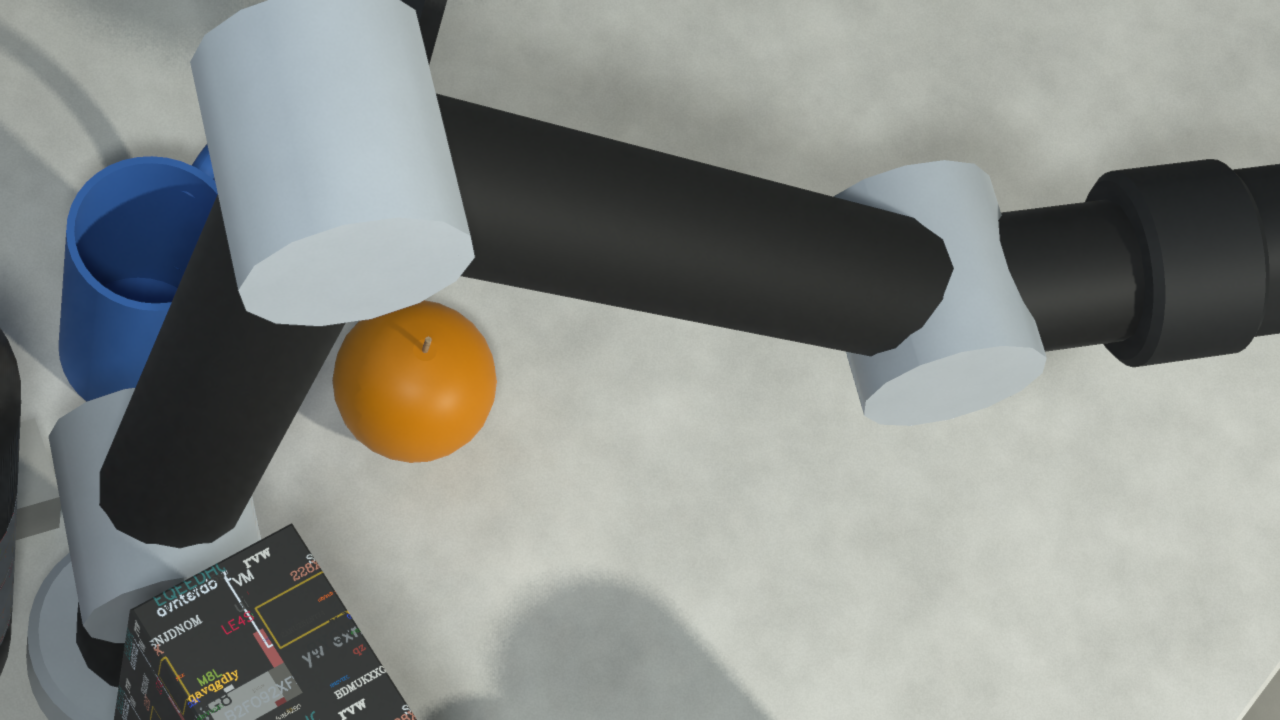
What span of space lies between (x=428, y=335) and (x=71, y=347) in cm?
14.1

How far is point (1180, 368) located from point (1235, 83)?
0.152 meters

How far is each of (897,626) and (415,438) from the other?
8.58 inches

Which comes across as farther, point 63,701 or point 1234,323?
point 63,701

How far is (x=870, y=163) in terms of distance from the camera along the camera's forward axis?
135.0 cm

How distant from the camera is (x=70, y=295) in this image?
45.93 inches

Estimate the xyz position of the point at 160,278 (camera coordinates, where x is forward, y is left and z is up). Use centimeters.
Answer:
(125.2, 19.7, 3.3)

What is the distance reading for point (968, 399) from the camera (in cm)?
105.3

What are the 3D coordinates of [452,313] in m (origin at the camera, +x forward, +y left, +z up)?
(1.221, 0.075, 0.019)

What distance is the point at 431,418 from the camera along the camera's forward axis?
120.2 centimetres

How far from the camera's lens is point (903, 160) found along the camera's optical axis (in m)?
1.354

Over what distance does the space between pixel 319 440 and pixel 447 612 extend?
8.9 cm

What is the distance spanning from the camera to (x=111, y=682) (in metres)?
1.145

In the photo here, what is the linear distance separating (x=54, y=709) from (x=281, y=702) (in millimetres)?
285

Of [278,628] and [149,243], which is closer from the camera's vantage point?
[278,628]

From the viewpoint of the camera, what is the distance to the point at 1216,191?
3.440 ft

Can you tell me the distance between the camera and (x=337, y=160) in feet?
2.614

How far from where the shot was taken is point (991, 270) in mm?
1025

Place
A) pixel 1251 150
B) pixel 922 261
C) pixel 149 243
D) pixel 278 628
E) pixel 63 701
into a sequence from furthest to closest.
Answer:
pixel 1251 150, pixel 149 243, pixel 63 701, pixel 922 261, pixel 278 628

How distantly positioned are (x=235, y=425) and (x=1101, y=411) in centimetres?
51.0

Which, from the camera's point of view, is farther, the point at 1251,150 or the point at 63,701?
the point at 1251,150

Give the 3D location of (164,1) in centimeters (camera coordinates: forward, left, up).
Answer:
(131.3, 20.5, 15.4)

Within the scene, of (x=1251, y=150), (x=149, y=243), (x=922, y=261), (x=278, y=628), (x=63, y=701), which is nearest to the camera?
(x=278, y=628)
